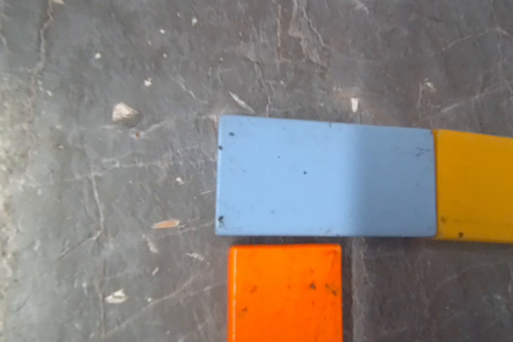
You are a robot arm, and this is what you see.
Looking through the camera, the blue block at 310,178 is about 10 centimeters away.
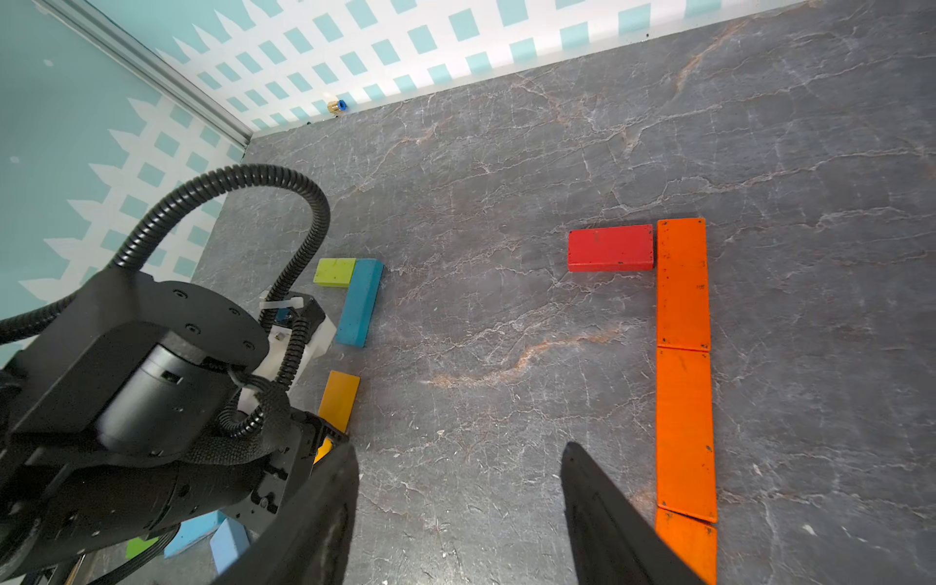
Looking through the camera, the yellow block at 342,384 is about 34 centimeters away.
